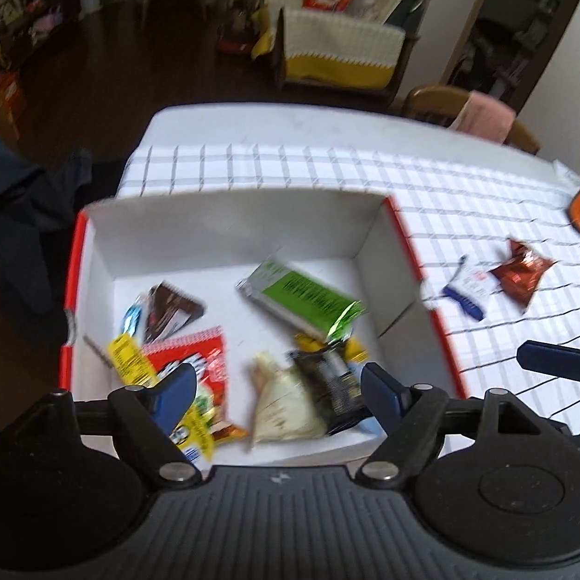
At its longest, the green foil packet at (x=317, y=309) measures roughly 11.2 cm.
From where the picture was taken, the green foil packet at (x=317, y=309) is about 31.4 cm away.
